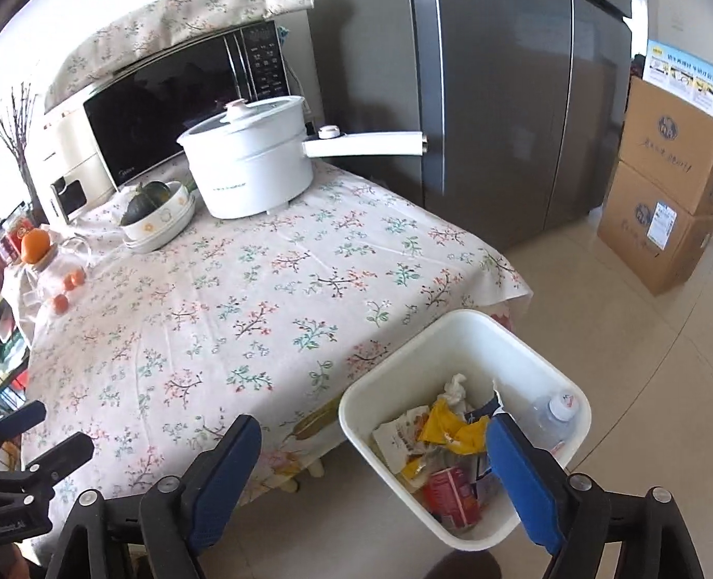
So how far away from us is point (332, 193) in this picture?
[A] 94 centimetres
[B] 56 centimetres
B
Estimate depth: point (245, 159).
[A] 93 centimetres
[B] 22 centimetres
[C] 189 centimetres
[D] 46 centimetres
D
Calculate the distance from point (278, 576) to point (367, 361).
[A] 28 centimetres
[B] 43 centimetres
B
Tell me: point (278, 576) or point (351, 79), which is nearer the camera?
[A] point (278, 576)
[B] point (351, 79)
A
